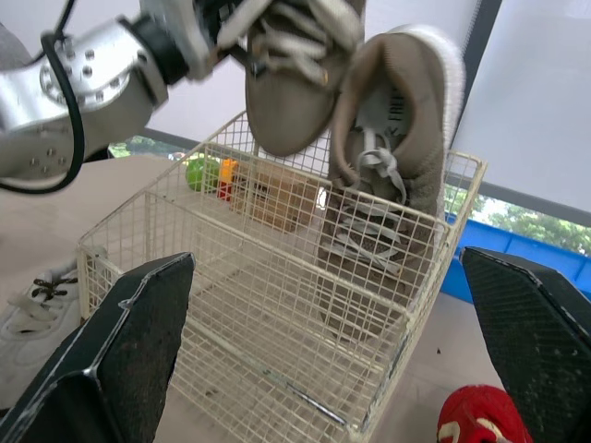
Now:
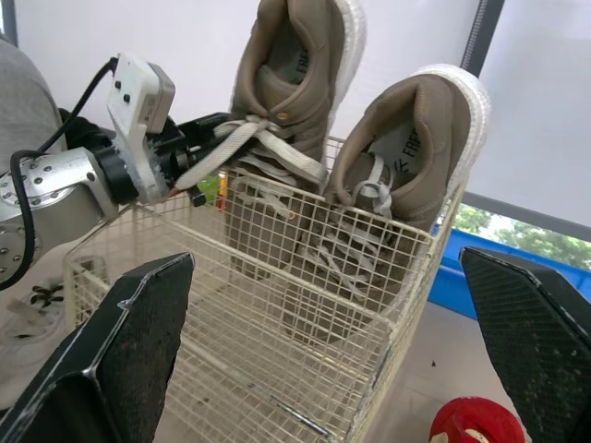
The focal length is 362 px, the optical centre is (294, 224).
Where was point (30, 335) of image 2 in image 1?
[33, 330]
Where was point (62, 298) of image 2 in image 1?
[67, 290]
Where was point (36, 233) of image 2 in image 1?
moved
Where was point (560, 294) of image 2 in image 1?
on the gripper
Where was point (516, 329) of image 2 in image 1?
on the gripper
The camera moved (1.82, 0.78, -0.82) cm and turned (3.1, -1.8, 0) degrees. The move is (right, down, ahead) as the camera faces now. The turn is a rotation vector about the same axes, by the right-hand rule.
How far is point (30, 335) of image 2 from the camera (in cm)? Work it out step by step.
In image 1: (33, 330)
Lens distortion: small
Corrected for the turn = (33, 330) rotated by (-3.1, 1.8, 0) degrees = (46, 349)
Shift in x = 46 - 30 = 16 px
Pixels from centre = 46 - 294 = -248 px
Depth = (focal length · move right - pixels from centre · move ahead) / shift = (362 · 1.82 - (-248) · (-0.82)) / 16 = (658.84 - 203.36) / 16 = 455.48 / 16 = 28.5 cm
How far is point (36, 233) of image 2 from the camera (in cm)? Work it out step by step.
In image 1: it moved, so can't triangulate
Estimated depth ≈ 23.1 cm
